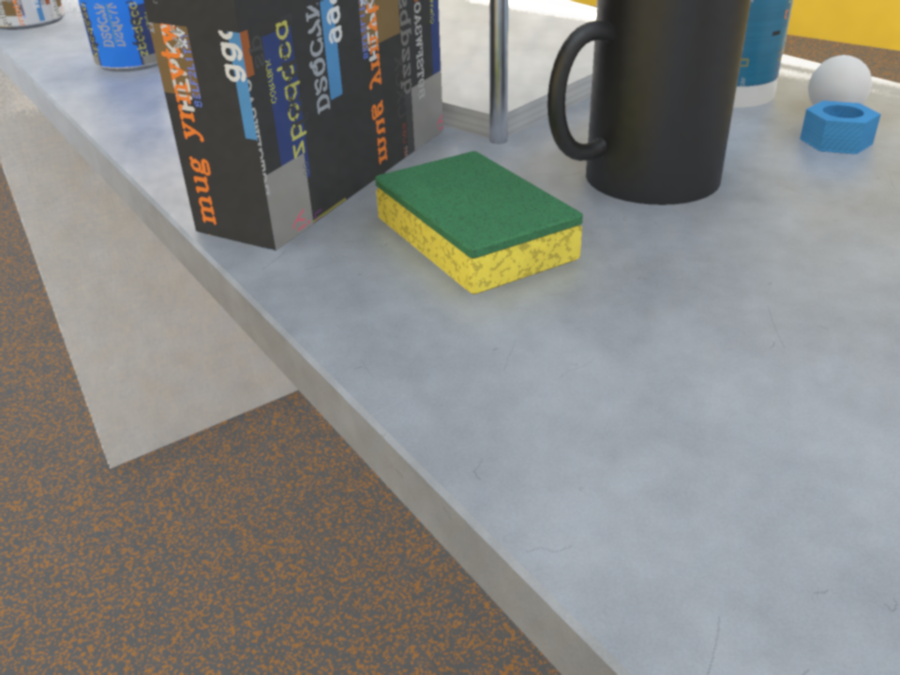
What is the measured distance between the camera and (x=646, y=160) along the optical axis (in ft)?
1.506

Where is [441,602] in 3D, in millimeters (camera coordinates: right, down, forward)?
(-12, 362, 1134)

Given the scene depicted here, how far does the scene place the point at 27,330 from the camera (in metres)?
1.733

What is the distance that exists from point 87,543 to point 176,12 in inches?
41.60

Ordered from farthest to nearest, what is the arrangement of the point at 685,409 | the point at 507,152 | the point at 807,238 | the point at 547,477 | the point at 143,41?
the point at 143,41 > the point at 507,152 > the point at 807,238 > the point at 685,409 > the point at 547,477

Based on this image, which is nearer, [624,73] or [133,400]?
[624,73]

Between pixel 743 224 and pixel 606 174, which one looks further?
pixel 606 174

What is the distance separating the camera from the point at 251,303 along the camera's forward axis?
40.0 cm

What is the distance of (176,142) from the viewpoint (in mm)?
431

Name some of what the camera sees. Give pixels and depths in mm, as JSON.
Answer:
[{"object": "mug", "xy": [654, 97], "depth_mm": 439}, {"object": "ball", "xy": [840, 81], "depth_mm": 554}]

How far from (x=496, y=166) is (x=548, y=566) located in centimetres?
25.9

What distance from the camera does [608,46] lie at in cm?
44.3

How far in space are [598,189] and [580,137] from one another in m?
0.087

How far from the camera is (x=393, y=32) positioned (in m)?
0.491

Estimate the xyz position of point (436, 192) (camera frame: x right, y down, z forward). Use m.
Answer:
(-0.007, -0.076, 0.433)

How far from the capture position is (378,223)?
46.3cm

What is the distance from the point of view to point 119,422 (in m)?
1.347

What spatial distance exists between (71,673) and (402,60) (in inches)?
36.79
